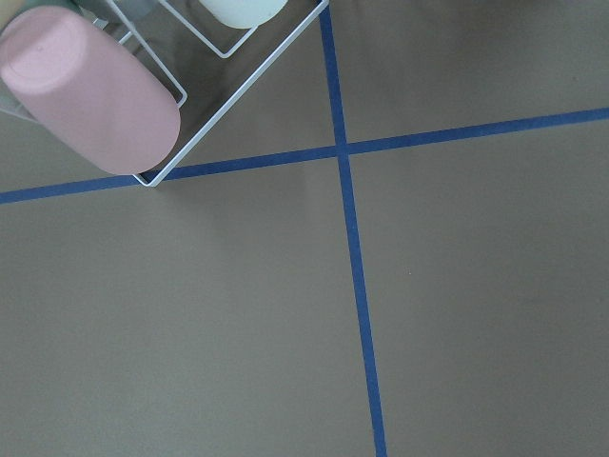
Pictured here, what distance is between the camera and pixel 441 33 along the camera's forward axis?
0.379 meters

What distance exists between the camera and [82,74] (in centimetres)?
24.0

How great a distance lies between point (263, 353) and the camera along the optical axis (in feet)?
1.302

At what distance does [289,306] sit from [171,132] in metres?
0.177

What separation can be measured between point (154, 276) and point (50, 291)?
0.096 meters

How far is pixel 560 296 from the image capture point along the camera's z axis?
0.387m

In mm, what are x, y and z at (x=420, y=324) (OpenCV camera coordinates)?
(102, 82, 392)

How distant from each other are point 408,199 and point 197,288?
20.3 centimetres

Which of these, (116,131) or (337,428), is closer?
(116,131)

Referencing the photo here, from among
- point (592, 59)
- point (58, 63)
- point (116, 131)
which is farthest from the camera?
point (592, 59)

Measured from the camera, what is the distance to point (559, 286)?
387 millimetres

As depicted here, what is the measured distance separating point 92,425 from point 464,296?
35.6 centimetres

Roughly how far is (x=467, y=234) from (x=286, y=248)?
0.159m

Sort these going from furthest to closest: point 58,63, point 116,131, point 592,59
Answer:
1. point 592,59
2. point 116,131
3. point 58,63

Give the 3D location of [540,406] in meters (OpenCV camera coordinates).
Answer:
(0.209, 0.156, 0.392)

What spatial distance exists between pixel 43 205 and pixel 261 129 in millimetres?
207

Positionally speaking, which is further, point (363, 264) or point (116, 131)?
point (363, 264)

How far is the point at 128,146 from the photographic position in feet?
0.972

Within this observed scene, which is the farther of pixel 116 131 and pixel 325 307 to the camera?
pixel 325 307

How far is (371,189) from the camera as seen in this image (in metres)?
0.387

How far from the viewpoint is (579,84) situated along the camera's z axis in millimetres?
378

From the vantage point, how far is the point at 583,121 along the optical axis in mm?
380

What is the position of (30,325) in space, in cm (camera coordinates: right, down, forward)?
(-24.9, 8.5, 40.1)
